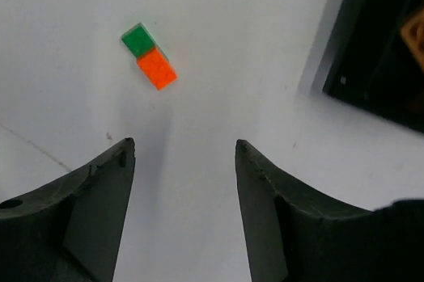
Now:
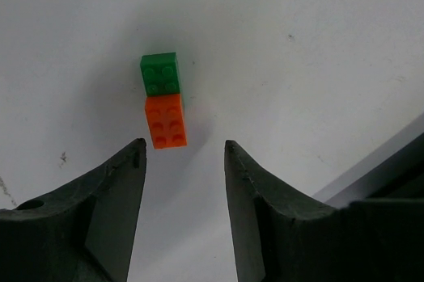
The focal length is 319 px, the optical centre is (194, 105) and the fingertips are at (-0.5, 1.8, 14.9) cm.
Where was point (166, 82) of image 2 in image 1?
[143, 41]
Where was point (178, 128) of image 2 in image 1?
[165, 67]
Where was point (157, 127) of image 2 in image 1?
[152, 74]
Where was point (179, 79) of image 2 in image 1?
[150, 37]
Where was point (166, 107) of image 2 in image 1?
[151, 58]
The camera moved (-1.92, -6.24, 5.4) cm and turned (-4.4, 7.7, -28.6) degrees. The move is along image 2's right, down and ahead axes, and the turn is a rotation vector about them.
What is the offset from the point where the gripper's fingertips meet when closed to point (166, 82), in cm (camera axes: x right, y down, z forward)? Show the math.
Match in image 1: (143, 41)
Lens distortion: small
Corrected for the turn = (143, 41) rotated by (4.4, -7.7, 28.6) degrees = (143, -14)
Parallax in y = -14 - 82 = -96 px
Pixels from centre = -14 - 105 = -119 px
Depth = (focal length * move down - pixels from centre * move ahead) / parallax = (319 * (-6.24) - (-119) * 5.4) / (-96) = (-1990.56 - (-642.6)) / (-96) = -1347.96 / (-96) = 14.0 cm
Right of the camera = (x - centre x) * depth / focal length = (166 - 194) * 14.0 / 319 = -1.2 cm
Down from the camera = (y - centre y) * depth / focal length = (82 - 105) * 14.0 / 319 = -1.0 cm
From the fingertips = (right, down, depth) - fingertips = (-1.2, -1.0, 14.0) - (-0.5, 1.8, 14.9) = (-0.7, -2.8, -0.9) cm
Between the fingers? no
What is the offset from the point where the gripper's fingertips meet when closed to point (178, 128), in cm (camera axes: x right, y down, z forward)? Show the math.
Match in image 1: (165, 67)
Lens distortion: small
Corrected for the turn = (165, 67) rotated by (4.4, -7.7, 28.6) degrees = (151, 22)
Parallax in y = 22 - 128 = -106 px
Pixels from centre = 22 - 105 = -83 px
Depth = (focal length * move down - pixels from centre * move ahead) / parallax = (319 * (-6.24) - (-83) * 5.4) / (-106) = (-1990.56 - (-448.2)) / (-106) = -1542.36 / (-106) = 14.6 cm
Right of the camera = (x - centre x) * depth / focal length = (178 - 194) * 14.6 / 319 = -0.7 cm
Down from the camera = (y - centre y) * depth / focal length = (128 - 105) * 14.6 / 319 = 1.1 cm
From the fingertips = (right, down, depth) - fingertips = (-0.7, 1.1, 14.6) - (-0.5, 1.8, 14.9) = (-0.2, -0.7, -0.3) cm
Between the fingers? yes
